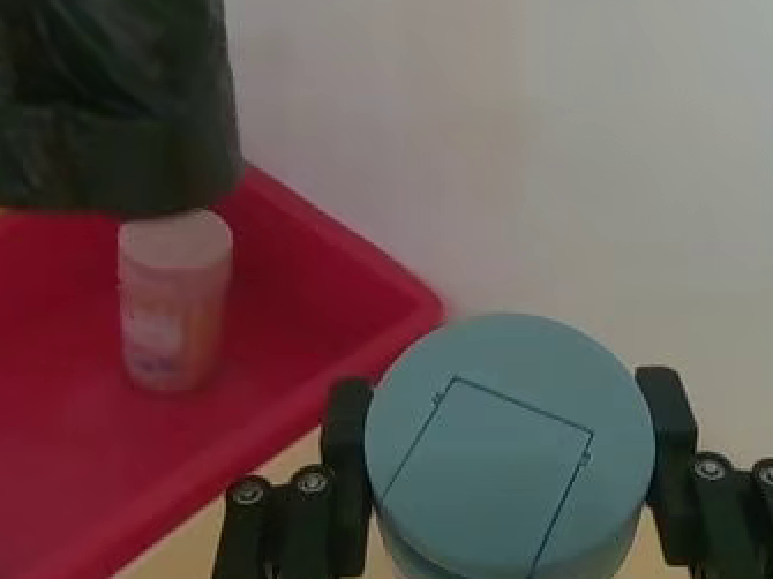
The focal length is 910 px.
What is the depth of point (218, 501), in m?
0.297
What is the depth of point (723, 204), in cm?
34.8
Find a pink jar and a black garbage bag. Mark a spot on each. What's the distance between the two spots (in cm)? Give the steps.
Pink jar: pixel (171, 257), depth ≈ 39.0 cm
Black garbage bag: pixel (88, 10), depth ≈ 21.7 cm
Gap across the image ≈ 7.8 cm
Depth gap = 39.0 − 21.7 = 17.3 cm
Straight-line distance = √(gap across the image² + depth gap²) = √(7.8² + 17.3²) = 19.0 cm
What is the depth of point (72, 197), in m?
0.227
